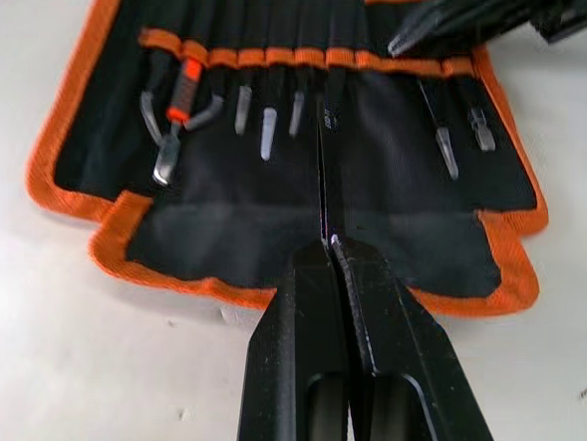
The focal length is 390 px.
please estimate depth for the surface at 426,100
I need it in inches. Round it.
Depth: 7 in.
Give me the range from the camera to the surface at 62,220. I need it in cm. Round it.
Depth: 15 cm.
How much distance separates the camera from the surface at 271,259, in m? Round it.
Roughly 0.14 m.
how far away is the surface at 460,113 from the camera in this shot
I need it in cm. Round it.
The camera is 19 cm from the surface at 460,113.
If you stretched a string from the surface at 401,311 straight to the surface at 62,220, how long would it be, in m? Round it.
About 0.14 m, straight-line.
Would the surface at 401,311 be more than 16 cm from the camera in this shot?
No.
